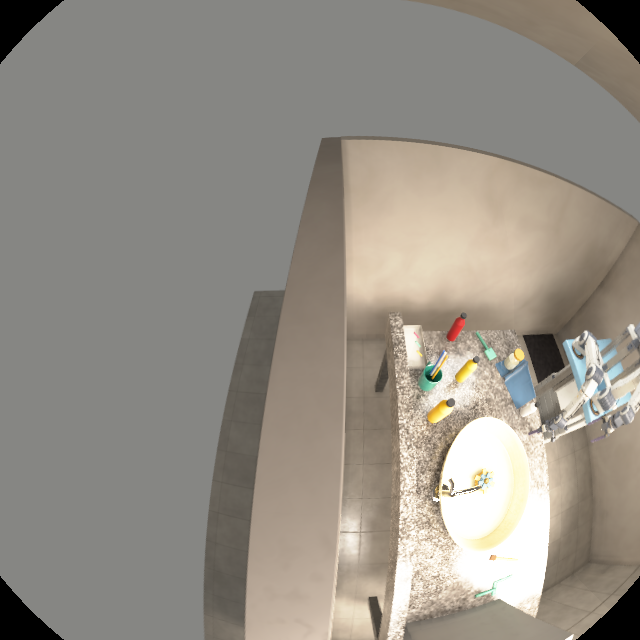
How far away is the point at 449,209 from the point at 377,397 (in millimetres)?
1626

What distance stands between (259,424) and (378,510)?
1270 millimetres

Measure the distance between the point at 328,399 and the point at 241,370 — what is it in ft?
7.447

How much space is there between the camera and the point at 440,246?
1.479 m

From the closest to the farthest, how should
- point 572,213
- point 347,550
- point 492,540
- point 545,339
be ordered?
point 492,540 → point 572,213 → point 347,550 → point 545,339

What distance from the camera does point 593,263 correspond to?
4.073ft

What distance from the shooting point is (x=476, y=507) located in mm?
813

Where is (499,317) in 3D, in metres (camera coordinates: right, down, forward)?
(1.806, -0.025, 2.032)

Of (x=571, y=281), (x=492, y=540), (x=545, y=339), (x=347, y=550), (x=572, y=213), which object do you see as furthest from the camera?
(x=545, y=339)

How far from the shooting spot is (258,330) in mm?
2646

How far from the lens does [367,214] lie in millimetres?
1354

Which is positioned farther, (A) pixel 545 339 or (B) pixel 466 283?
(A) pixel 545 339

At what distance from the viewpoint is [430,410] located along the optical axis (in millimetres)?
1146

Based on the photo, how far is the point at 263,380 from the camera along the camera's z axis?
90.26 inches

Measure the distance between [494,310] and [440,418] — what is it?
151.9cm

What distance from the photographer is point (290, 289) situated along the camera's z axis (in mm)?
404

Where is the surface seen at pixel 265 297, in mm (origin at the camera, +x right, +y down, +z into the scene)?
(-658, -271, 2924)

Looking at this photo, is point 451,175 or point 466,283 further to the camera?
point 466,283

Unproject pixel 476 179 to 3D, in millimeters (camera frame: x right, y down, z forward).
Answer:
(889, -799, 1047)

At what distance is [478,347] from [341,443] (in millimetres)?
1487

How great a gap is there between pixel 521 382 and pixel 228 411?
2398 millimetres

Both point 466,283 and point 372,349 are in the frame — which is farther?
point 372,349

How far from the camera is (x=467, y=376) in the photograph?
3.850 feet
